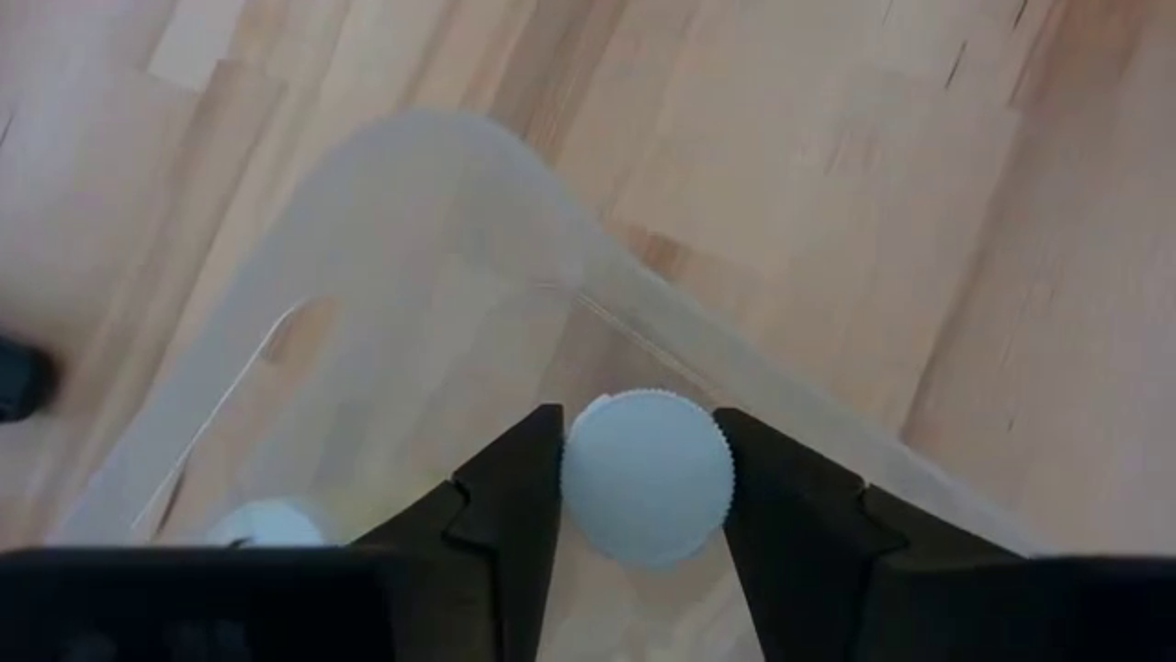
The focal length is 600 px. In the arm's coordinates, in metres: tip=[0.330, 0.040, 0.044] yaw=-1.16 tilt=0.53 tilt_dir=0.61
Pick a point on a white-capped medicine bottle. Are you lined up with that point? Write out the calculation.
White-capped medicine bottle: pixel (642, 480)
Spot straight below the gripper: (647, 440)
Gap right in the picture ≈ -0.001 m
Gap up in the picture ≈ -0.006 m
Picture right, in the arm's axes = (cos(yaw), sin(yaw)) = (cos(-1.16), sin(-1.16)) = (0.399, -0.917)
Picture up, in the arm's axes = (-sin(yaw), cos(yaw)) = (0.917, 0.399)
Move = gap right * picture right + gap up * picture up = -0.001 * (0.399, -0.917) + (-0.006) * (0.917, 0.399) = (-0.006, -0.001) m
New position = tip + move = (0.330, 0.040) + (-0.006, -0.001) = (0.324, 0.039) m
Distance to move = sqrt((-0.006)^2 + (-0.001)^2) = 0.006 m
Lined up (within 0.02 m)? 0.006 < 0.02, so yes
